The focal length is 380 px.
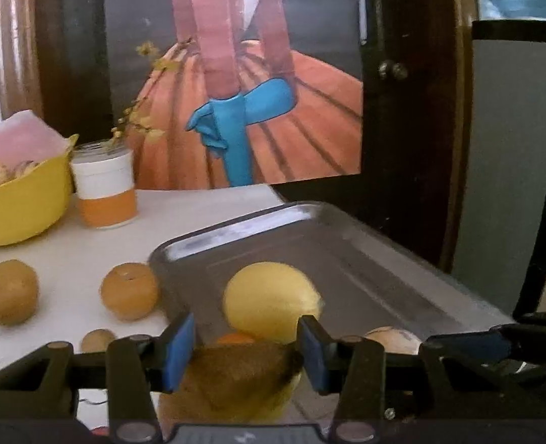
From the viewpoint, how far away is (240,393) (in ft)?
0.38

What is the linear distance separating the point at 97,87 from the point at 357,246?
2.145 ft

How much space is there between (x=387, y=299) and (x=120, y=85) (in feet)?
2.29

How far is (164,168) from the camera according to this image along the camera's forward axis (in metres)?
0.82

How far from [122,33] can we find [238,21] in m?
0.26

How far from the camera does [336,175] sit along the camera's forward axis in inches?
37.84

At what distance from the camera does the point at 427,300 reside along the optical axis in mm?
272

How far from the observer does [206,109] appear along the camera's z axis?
0.80 m

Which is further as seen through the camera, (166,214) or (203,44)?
(203,44)

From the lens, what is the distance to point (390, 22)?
0.85 meters

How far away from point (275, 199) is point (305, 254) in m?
0.19

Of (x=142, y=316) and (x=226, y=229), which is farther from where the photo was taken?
(x=226, y=229)

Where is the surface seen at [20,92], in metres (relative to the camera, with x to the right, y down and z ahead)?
(-0.397, -0.212, 0.470)

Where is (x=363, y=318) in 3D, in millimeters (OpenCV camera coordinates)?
(68, 71, 269)

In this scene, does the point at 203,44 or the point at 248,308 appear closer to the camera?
the point at 248,308

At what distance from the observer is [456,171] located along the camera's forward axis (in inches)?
31.13

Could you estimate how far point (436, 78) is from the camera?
0.79 meters

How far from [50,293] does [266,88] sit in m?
0.66

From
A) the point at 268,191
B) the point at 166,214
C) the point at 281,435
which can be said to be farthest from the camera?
the point at 268,191

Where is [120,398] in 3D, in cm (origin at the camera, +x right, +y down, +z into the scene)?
(-3.2, 3.8, 6.9)

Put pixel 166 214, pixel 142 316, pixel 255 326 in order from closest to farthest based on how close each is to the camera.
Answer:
1. pixel 255 326
2. pixel 142 316
3. pixel 166 214

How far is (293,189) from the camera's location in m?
0.94

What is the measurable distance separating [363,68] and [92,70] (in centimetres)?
64.7
